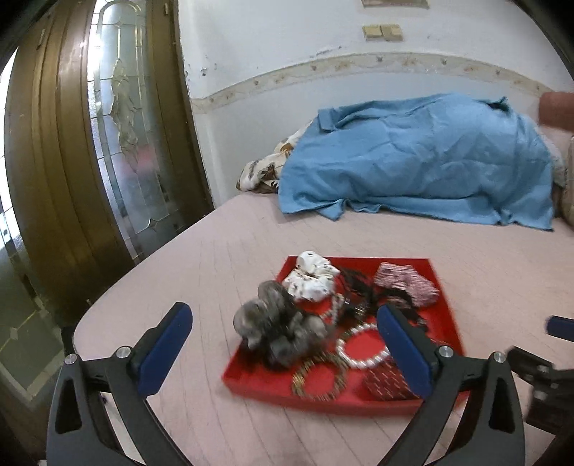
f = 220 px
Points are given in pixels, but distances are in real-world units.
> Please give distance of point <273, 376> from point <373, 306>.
5.7 inches or so.
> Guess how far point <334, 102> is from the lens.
The depth is 31.7 inches.
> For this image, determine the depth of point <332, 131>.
Around 30.7 inches.
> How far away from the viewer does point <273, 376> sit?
Somewhere near 8.0 inches.
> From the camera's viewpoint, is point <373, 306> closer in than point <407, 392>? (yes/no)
no
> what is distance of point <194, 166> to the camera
It's roughly 43.0 inches from the lens.
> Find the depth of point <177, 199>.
Around 40.2 inches.
